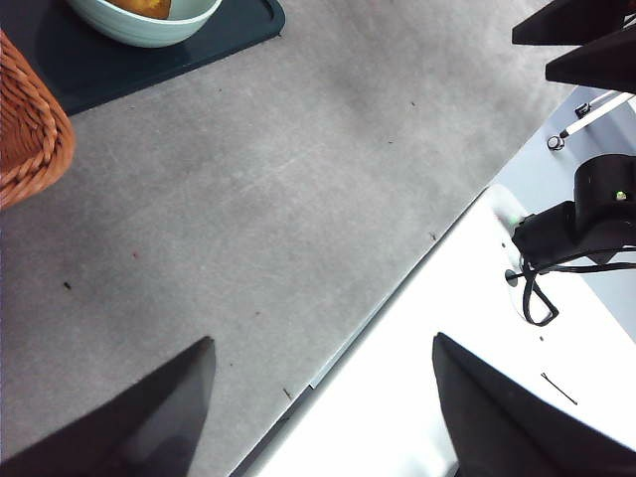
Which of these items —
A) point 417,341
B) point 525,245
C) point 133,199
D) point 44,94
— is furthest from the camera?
point 525,245

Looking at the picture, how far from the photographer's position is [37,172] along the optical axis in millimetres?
228

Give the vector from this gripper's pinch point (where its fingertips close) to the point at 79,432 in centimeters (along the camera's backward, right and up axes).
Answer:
(4.7, -4.3, -0.3)

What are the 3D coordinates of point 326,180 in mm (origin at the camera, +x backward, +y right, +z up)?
(-406, 1, 53)

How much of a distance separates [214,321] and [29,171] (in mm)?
143

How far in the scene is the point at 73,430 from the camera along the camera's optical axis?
7.8 centimetres

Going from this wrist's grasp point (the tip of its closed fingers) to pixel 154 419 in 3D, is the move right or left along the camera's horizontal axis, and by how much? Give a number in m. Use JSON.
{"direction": "left", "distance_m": 0.034}

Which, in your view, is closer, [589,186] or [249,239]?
[249,239]

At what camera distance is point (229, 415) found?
0.969 feet

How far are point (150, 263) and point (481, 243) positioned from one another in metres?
0.339

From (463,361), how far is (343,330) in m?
0.265

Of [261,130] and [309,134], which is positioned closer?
[261,130]

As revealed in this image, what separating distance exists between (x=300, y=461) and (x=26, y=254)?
218 mm

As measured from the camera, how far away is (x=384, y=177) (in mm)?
447

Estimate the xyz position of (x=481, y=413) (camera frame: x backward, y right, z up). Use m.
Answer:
(-0.091, 0.031, -0.035)

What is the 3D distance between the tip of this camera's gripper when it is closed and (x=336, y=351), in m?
0.236

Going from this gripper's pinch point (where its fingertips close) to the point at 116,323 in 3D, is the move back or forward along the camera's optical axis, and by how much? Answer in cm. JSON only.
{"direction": "forward", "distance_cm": 15.7}

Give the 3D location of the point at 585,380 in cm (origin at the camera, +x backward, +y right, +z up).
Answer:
(-49.8, 28.6, -15.5)

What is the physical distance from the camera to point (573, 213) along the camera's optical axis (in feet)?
1.491

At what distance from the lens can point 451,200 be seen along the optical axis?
0.488 meters

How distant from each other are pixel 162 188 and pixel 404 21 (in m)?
0.394

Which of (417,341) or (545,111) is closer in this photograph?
(417,341)

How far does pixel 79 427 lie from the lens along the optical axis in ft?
0.257

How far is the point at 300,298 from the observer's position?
352 millimetres

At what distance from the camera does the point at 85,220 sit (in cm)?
29.0

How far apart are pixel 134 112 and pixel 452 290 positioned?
1.046ft

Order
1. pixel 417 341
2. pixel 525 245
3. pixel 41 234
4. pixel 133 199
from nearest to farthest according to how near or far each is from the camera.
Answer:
pixel 41 234 → pixel 133 199 → pixel 417 341 → pixel 525 245
